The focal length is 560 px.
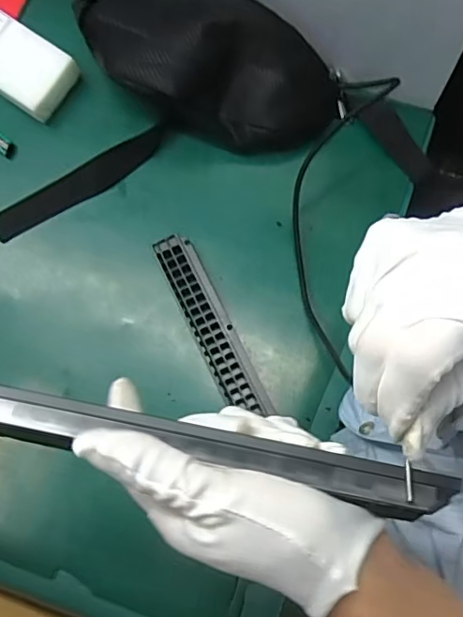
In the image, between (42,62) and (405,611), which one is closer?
(405,611)

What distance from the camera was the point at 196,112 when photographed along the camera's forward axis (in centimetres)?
57.1

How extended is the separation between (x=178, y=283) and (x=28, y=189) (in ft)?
0.663

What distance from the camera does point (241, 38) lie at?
0.549m

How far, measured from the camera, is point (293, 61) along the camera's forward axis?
22.46 inches

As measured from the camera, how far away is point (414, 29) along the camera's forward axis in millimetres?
546

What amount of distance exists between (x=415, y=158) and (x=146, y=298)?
0.325m

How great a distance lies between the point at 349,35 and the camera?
561 mm

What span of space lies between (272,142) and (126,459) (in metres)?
0.439

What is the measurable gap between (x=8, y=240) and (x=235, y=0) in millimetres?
332

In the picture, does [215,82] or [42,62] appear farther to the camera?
[42,62]

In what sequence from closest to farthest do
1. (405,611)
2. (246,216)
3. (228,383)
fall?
(405,611), (228,383), (246,216)

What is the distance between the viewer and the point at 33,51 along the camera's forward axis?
61.3cm

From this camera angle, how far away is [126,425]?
9.80 inches

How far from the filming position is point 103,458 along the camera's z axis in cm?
23.1

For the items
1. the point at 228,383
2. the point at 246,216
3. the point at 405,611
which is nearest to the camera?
the point at 405,611

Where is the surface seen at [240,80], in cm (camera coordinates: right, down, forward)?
(1.0, -22.2, 55.9)

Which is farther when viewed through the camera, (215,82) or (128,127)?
(128,127)

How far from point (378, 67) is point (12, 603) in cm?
69.3

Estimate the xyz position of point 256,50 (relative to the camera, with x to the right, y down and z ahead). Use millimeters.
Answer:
(26, -250, 557)

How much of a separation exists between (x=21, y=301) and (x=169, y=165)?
0.212m

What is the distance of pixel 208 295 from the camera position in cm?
56.8

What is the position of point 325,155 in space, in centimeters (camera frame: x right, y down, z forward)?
(10.1, -16.1, 59.5)
